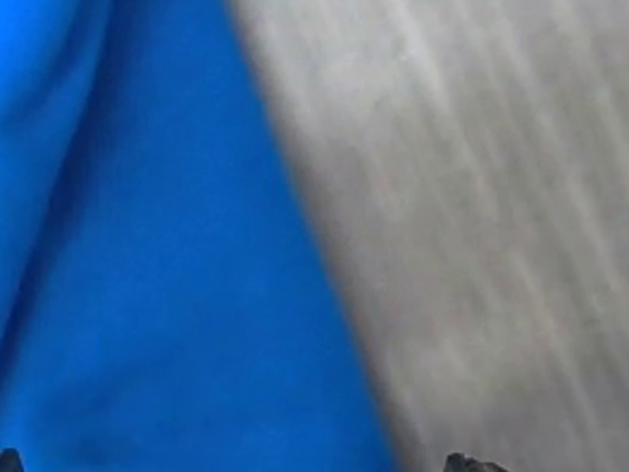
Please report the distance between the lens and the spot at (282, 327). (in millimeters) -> approx. 147 millimeters
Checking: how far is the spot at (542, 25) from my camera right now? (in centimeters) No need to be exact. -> approx. 14 centimeters
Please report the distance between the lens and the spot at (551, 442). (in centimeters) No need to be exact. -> approx. 15 centimeters
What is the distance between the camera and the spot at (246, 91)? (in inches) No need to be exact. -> approx. 6 inches
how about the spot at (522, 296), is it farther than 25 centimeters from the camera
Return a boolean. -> false
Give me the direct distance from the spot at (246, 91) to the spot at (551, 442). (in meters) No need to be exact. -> approx. 0.07 meters
